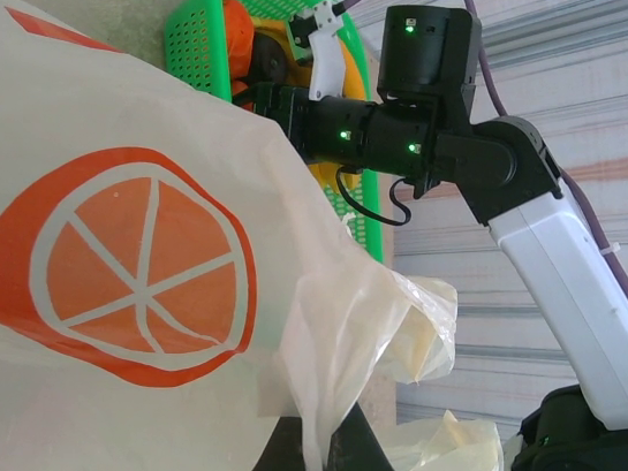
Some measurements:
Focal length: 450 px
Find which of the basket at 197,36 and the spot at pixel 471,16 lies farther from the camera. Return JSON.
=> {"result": "basket at 197,36"}
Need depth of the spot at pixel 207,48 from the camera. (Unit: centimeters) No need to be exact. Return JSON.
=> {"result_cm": 35}
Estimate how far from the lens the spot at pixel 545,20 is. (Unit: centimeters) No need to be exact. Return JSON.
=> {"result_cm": 76}
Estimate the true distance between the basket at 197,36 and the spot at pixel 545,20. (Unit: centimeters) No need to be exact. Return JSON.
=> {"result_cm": 67}
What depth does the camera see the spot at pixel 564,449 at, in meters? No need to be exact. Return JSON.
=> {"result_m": 0.34}
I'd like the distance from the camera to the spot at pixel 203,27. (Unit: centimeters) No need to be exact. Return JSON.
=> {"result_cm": 35}
